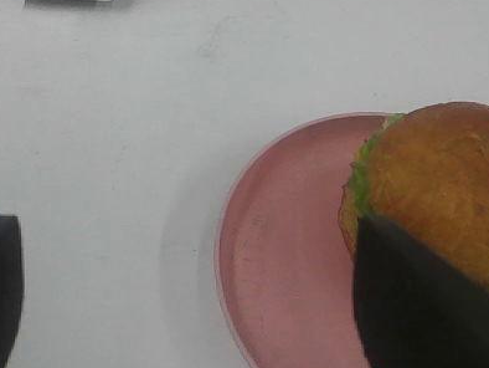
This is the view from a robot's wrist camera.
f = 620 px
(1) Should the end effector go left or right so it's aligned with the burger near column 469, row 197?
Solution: right
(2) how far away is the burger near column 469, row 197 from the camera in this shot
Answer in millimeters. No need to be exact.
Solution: 302 mm
